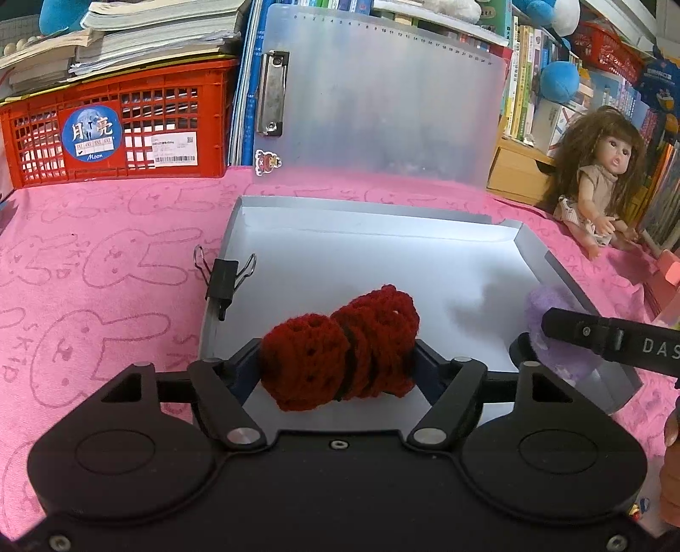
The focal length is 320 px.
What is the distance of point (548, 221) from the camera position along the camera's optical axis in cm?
41.8

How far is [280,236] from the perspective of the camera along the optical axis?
26.7cm

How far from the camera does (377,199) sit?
35.7cm

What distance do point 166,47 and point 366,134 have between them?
0.863ft

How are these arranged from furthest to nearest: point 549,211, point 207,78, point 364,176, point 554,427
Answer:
point 549,211 > point 364,176 > point 207,78 > point 554,427

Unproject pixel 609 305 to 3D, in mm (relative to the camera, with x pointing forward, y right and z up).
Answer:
(282, 333, -47)

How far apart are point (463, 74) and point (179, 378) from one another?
1.435ft

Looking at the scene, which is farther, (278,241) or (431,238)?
(431,238)

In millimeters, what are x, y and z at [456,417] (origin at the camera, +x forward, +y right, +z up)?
(65, 28, -35)

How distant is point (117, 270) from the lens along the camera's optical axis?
0.690ft

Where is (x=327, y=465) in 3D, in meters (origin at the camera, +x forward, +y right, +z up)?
(0.051, -0.002, -0.037)

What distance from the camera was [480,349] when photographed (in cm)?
20.5

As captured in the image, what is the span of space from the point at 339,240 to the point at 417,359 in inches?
6.40

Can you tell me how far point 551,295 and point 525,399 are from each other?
6.76 inches

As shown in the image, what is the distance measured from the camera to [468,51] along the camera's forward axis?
0.32 m

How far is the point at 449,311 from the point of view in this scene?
23.1cm

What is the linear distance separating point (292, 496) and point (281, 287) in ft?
0.60

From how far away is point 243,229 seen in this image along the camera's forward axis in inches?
10.16

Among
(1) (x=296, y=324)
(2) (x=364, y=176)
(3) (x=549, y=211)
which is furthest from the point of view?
(3) (x=549, y=211)

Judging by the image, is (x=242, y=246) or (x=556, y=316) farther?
(x=242, y=246)

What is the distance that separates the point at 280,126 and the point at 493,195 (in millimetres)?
320

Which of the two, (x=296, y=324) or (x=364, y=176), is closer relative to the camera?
(x=296, y=324)

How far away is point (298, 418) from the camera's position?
151 millimetres
